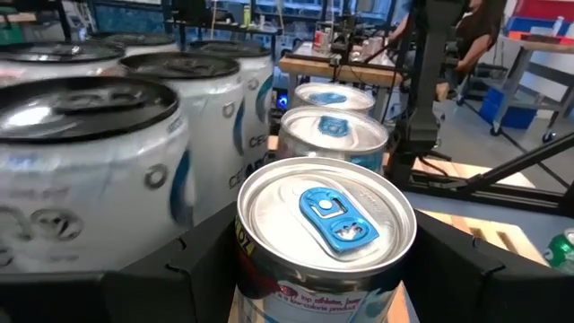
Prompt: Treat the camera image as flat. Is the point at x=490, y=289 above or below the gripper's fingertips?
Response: below

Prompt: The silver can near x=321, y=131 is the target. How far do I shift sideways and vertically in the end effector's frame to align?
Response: 0.004 metres right / 0.024 metres up

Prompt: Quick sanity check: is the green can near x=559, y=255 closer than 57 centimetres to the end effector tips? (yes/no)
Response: yes

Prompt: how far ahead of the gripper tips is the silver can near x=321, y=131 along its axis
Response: 0.035 metres

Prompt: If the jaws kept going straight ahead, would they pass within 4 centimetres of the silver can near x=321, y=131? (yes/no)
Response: yes

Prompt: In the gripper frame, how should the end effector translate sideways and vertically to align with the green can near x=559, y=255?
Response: 0.332 metres right / 0.179 metres down

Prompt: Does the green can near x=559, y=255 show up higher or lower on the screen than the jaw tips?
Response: lower

